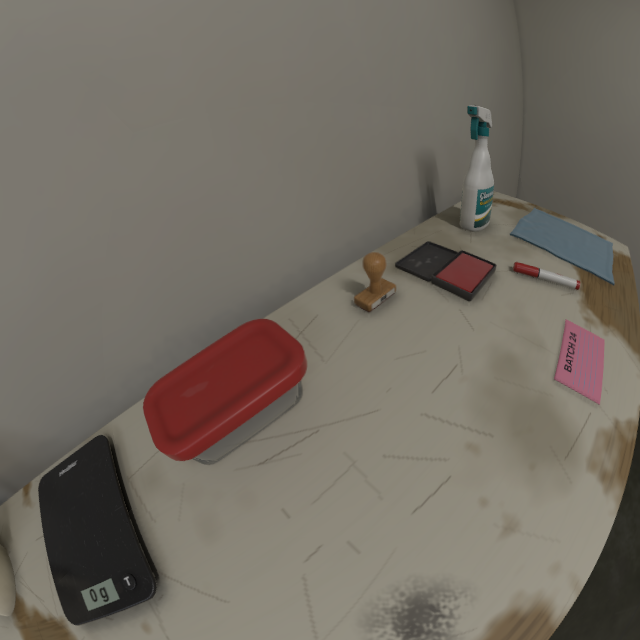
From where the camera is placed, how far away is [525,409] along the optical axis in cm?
22.9

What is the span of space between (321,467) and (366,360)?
5.32 inches

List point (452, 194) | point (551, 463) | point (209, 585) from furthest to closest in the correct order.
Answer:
point (452, 194), point (551, 463), point (209, 585)

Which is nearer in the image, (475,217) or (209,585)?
(209,585)

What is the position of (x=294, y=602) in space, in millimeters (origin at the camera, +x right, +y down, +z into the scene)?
(-21, 227, 139)

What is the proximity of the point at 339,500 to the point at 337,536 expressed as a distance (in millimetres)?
34

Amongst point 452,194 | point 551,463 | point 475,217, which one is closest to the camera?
point 551,463

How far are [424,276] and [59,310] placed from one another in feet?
1.705

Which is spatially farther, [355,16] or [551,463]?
[355,16]

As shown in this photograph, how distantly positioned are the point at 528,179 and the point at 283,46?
1545 mm

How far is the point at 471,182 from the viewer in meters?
0.447

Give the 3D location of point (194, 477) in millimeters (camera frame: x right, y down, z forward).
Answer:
(-130, 163, 235)

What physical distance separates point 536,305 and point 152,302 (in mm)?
557

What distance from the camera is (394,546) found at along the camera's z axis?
0.549 feet

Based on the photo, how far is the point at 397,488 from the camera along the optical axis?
0.206 m

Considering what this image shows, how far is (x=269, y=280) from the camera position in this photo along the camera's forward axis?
44.5 cm

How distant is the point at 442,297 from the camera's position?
1.241 feet

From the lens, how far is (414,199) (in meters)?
0.600

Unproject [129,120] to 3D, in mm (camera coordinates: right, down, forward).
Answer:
(-214, -224, 201)

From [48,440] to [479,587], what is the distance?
59.0 centimetres

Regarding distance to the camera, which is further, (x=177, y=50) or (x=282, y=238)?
(x=282, y=238)

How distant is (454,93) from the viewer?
0.511m

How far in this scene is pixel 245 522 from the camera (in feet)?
0.650
